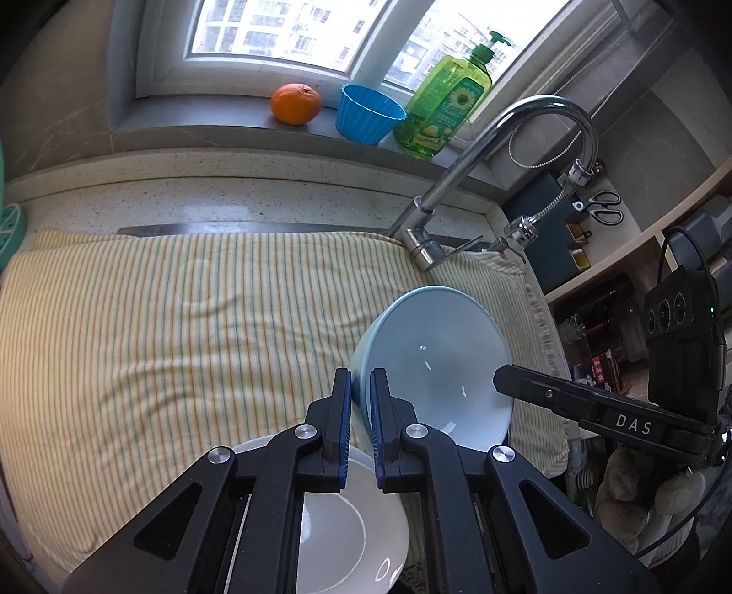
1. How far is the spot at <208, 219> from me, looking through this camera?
325 millimeters
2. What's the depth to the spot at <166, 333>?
217 millimeters
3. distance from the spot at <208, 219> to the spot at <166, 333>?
179 millimeters
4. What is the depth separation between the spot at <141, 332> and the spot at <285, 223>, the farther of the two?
167 millimeters
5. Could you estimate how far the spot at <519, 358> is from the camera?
416 millimeters
